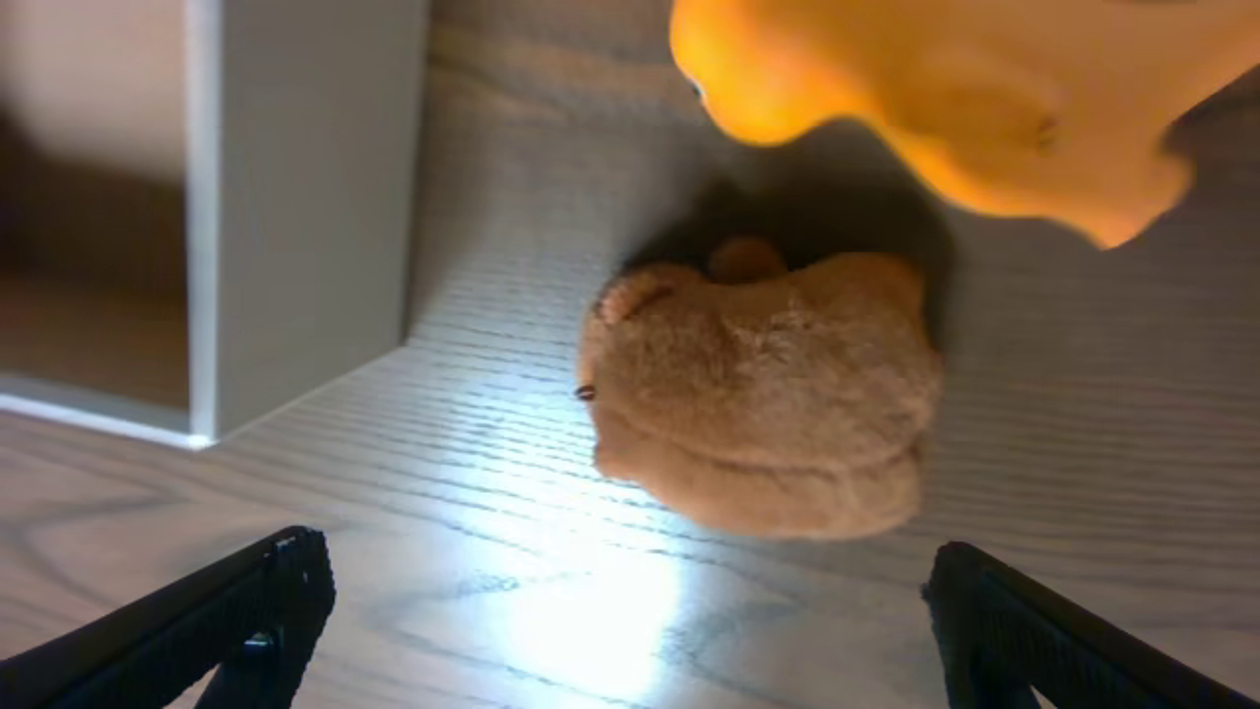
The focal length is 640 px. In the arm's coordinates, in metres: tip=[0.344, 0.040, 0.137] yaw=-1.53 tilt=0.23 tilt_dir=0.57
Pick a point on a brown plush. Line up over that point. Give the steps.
Brown plush: at (758, 367)
Spot straight below the gripper: (658, 424)
Offset right in the picture ~ 0.025 m
Offset up in the picture ~ 0.016 m
Picture right, in the arm's axes = (cos(yaw), sin(yaw)) = (cos(-1.53), sin(-1.53)) = (0.041, -0.999)
Picture up, in the arm's axes = (-sin(yaw), cos(yaw)) = (0.999, 0.041)
Move = offset right * picture right + offset up * picture up = 0.025 * (0.041, -0.999) + 0.016 * (0.999, 0.041) = (0.017, -0.024) m
New position = tip + move = (0.344, 0.040) + (0.017, -0.024) = (0.361, 0.016) m
Distance to move = sqrt(0.017**2 + (-0.024)**2) = 0.029 m
Already lined up (within 0.02 m)? 0.029 >= 0.02, so no
